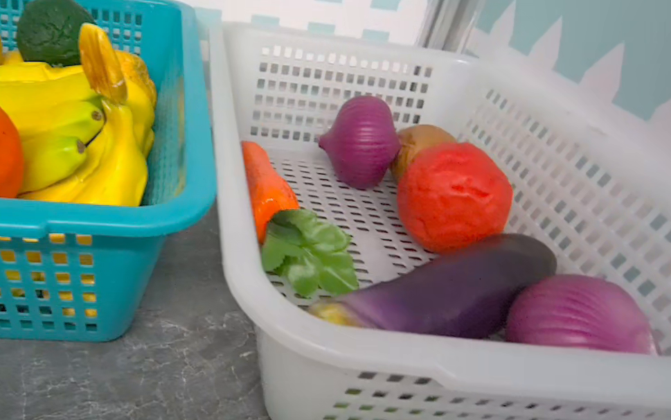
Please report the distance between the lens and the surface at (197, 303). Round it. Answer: 0.27 metres
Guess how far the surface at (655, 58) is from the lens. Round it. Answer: 0.35 metres
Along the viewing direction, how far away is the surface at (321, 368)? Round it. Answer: 0.17 metres
